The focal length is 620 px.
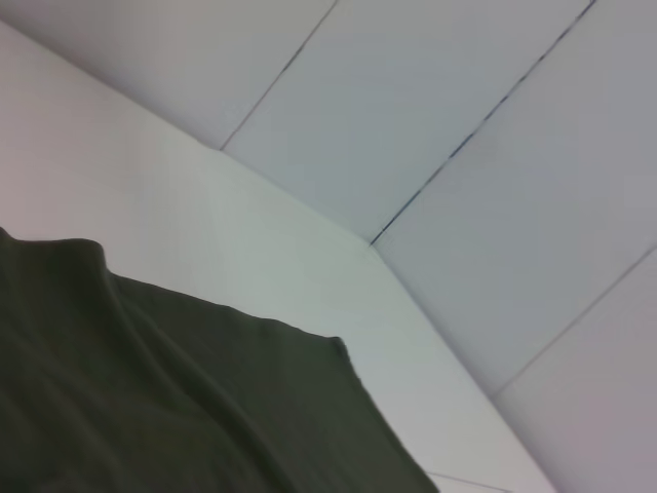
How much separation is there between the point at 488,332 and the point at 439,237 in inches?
7.94

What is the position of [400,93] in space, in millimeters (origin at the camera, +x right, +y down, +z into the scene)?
(131, -260, 1037)

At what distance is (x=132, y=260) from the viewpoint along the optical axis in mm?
516

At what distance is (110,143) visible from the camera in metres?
0.679

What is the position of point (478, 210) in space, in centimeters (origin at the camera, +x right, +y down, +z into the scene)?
(27.4, -7.1, 109.2)

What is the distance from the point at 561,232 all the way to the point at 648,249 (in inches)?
5.07

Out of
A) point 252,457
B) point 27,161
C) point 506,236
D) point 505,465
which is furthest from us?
point 506,236

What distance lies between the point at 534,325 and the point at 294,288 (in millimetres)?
436

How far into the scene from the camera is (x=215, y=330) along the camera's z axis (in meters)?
0.500

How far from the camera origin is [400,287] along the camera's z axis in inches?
43.81

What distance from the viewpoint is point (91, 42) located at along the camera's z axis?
0.794 m

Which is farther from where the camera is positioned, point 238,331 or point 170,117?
point 170,117

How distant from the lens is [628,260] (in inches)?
35.76

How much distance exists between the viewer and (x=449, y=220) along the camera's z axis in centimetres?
112.4

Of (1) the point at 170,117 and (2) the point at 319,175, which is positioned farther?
(2) the point at 319,175

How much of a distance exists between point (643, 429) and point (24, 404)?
2.560 ft

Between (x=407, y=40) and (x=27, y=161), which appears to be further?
(x=407, y=40)

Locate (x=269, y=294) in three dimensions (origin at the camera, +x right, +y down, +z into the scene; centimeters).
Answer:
(-5.5, 4.6, 66.0)

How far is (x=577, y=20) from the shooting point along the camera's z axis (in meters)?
1.078

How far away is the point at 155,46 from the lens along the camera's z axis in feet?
2.723

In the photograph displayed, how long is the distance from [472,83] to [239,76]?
0.418 metres

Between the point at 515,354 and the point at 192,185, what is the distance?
556 millimetres

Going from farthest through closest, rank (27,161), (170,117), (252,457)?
(170,117) > (27,161) > (252,457)
